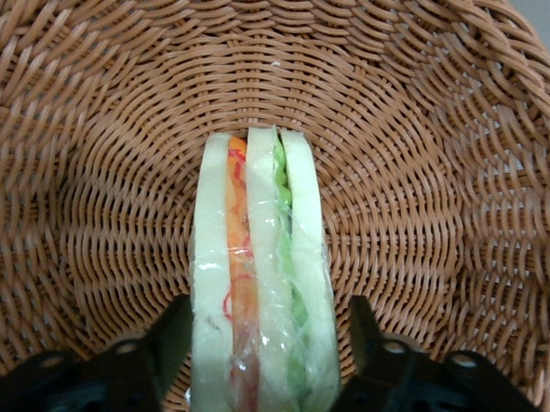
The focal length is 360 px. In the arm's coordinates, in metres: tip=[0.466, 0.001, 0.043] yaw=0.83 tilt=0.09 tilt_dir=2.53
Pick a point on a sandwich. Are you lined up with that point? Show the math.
Sandwich: at (262, 263)
Spot straight below the gripper: (273, 309)
Offset right in the picture: about 0.000 m
Offset up in the picture: about 0.031 m
Picture right, in the arm's axes = (cos(yaw), sin(yaw)) = (cos(0.83), sin(0.83)) = (0.675, 0.738)
Picture up, in the arm's axes = (-sin(yaw), cos(yaw)) = (-0.738, 0.675)
Move = offset right * picture right + offset up * picture up = 0.000 * (0.675, 0.738) + 0.031 * (-0.738, 0.675) = (-0.023, 0.021) m
New position = tip + move = (0.466, 0.001) + (-0.023, 0.021) = (0.443, 0.022) m
Distance to move = sqrt((-0.023)^2 + 0.021^2) = 0.031 m
Lined up (within 0.02 m)? 0.031 >= 0.02, so no
